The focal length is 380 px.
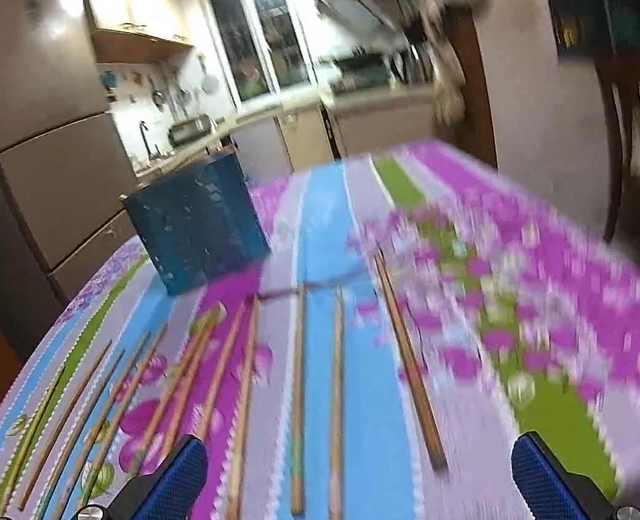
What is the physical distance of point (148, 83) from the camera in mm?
2725

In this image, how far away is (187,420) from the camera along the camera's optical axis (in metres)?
0.249

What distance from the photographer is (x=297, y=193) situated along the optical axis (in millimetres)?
667

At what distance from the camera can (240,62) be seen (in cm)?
317.8

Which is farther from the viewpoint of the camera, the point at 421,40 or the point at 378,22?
the point at 378,22

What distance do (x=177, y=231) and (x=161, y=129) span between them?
114.43 inches

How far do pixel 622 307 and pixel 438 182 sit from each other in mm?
351

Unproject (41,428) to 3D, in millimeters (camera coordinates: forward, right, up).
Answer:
(297, -312, -162)

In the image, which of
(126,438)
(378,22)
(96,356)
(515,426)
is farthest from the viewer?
(378,22)

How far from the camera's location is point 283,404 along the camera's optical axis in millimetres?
236

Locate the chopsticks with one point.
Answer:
(335,423)

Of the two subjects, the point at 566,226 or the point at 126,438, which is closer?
the point at 126,438

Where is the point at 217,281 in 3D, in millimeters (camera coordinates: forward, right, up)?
(445, -123, -23)

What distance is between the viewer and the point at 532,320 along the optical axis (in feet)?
0.752

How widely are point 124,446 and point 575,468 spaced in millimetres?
306

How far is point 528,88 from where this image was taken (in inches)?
47.69

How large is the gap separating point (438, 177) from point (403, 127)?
3.725 ft

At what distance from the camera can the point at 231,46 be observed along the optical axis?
3.089 metres
